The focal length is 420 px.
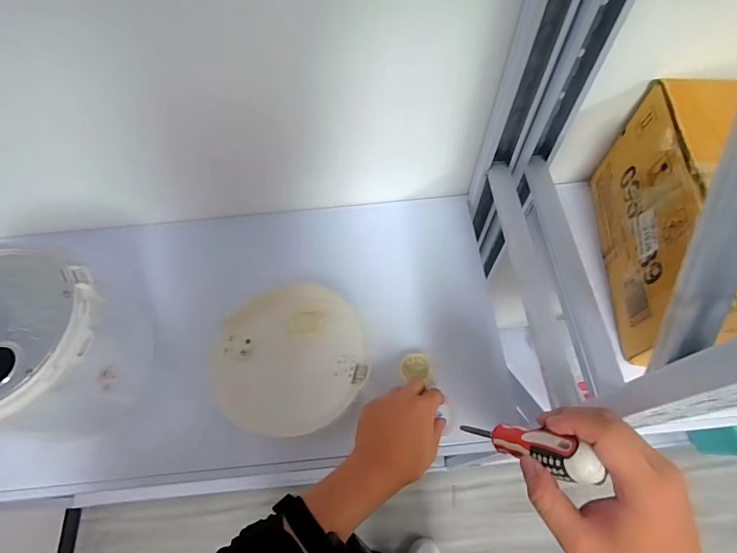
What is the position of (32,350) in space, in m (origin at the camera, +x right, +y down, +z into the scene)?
(-0.360, 0.079, 0.454)

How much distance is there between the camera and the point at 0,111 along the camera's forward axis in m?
1.04

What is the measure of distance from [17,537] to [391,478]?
4.714 feet

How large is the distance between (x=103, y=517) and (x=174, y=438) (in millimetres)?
1331

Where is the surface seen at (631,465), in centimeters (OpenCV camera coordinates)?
(16.5, 11.8, 26.6)

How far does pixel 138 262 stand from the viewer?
697mm

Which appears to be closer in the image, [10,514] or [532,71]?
[532,71]

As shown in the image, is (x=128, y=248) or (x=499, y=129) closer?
(x=499, y=129)

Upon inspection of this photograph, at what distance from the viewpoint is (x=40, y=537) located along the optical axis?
1.32 meters

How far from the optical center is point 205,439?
2.030 ft

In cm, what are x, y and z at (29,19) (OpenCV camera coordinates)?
(-79.3, -60.1, 99.4)

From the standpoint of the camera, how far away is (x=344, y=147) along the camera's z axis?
768 millimetres

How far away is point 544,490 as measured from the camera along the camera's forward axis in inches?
11.85

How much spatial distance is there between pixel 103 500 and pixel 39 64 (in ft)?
4.63

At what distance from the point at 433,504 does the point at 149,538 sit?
1.10m

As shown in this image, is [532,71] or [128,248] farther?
[128,248]

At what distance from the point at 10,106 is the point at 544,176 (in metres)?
1.27

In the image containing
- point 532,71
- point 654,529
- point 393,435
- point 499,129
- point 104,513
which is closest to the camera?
point 654,529

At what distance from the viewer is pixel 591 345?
0.52 m

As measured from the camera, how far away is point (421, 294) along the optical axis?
677 mm

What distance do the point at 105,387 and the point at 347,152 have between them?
20.67 inches

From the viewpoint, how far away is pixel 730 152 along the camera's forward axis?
227 mm

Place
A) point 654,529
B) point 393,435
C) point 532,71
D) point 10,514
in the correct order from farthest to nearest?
point 10,514, point 532,71, point 393,435, point 654,529
